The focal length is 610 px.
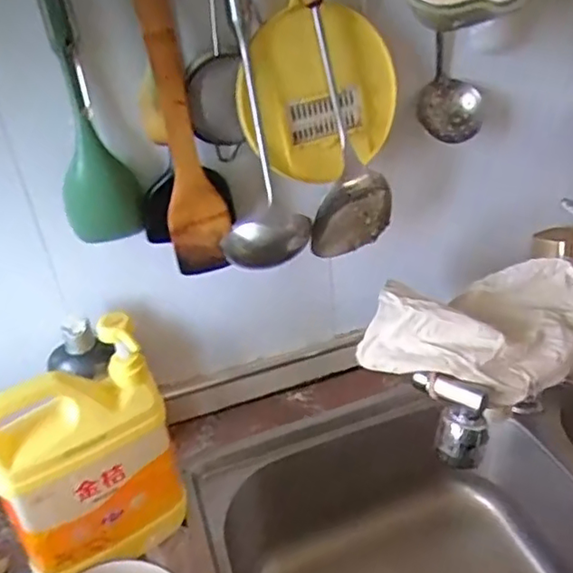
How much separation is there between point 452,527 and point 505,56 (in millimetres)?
579

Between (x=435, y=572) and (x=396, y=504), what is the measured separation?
0.095 m

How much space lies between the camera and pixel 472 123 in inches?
25.90

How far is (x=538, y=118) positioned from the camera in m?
0.777

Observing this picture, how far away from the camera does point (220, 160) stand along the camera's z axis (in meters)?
0.620

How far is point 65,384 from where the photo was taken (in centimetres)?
51.0

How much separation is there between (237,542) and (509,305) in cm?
41.8

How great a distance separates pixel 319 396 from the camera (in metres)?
0.780

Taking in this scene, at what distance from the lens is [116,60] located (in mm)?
535

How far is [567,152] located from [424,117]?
299 mm

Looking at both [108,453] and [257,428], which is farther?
[257,428]

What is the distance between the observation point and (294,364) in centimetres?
79.2

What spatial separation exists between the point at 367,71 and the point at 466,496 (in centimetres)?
55.0

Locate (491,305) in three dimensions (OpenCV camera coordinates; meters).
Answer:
(0.216, 0.020, 0.635)

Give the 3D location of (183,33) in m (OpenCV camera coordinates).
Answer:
(-0.094, -0.231, 0.552)

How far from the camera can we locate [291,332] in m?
0.775

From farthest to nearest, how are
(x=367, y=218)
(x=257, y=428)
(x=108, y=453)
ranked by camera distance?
1. (x=257, y=428)
2. (x=367, y=218)
3. (x=108, y=453)

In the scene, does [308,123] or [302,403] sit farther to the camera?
[302,403]

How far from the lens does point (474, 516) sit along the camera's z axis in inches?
31.11

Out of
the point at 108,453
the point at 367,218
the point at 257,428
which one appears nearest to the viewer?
the point at 108,453

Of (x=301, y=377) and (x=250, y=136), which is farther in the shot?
(x=301, y=377)

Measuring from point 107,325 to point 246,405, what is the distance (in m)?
0.312

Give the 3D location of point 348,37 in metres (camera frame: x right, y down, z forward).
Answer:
(0.057, -0.229, 0.550)
